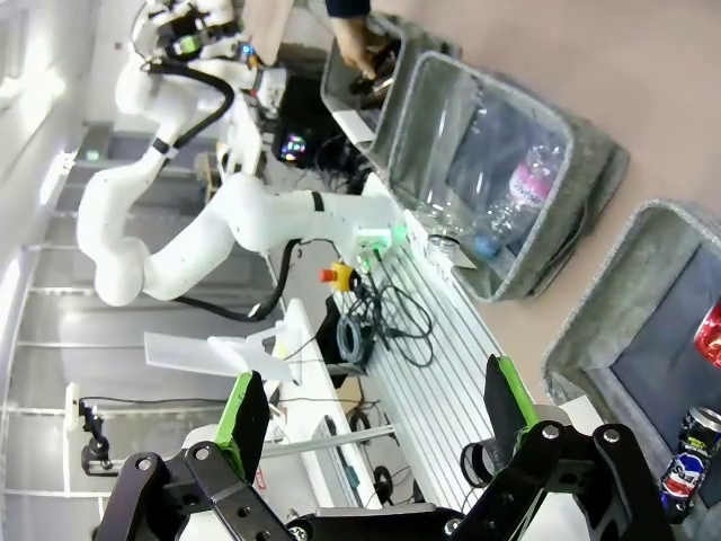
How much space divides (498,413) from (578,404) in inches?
8.50

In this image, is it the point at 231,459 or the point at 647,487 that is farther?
the point at 231,459

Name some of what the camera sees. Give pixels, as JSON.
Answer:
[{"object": "dark can", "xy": [690, 450]}]

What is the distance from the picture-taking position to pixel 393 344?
0.863 m

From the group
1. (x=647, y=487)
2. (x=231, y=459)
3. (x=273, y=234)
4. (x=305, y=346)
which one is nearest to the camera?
(x=647, y=487)

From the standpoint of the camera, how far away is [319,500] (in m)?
0.985

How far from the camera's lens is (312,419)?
1008 millimetres

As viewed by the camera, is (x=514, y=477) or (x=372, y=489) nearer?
(x=514, y=477)

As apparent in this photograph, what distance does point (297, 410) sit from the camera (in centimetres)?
108.7

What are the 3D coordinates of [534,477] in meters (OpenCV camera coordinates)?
(0.040, 0.043, 0.077)

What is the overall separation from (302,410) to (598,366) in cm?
85.6

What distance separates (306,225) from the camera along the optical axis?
0.784 metres

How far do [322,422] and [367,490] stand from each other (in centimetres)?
22.1

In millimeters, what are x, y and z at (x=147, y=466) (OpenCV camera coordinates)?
(-52, 47, 89)

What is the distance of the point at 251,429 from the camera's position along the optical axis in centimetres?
12.3

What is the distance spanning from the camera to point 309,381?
1.036 m

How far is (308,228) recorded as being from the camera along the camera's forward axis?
0.789 m

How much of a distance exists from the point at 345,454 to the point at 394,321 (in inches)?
12.76
